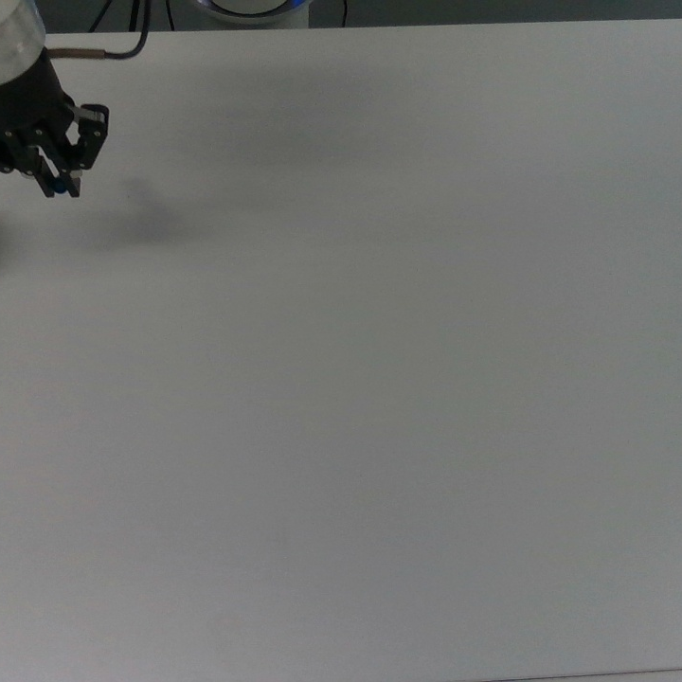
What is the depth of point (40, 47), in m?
0.617
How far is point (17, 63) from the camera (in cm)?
60.4
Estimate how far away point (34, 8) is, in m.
0.603
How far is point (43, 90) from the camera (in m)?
0.648
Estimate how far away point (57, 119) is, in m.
0.691
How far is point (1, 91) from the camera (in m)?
0.623
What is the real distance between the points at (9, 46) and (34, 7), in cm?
3.8
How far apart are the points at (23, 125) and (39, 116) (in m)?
0.014
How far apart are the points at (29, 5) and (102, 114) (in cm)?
12.7
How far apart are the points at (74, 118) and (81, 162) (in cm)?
5.2
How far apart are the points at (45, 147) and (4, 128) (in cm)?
5.6
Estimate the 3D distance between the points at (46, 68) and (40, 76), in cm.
1.2
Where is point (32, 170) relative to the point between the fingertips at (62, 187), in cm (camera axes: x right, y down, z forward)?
-1.3, -0.6, -4.4
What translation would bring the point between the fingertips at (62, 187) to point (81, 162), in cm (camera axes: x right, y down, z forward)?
3.3, -1.2, -5.2
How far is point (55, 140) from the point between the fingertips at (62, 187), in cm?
8.4
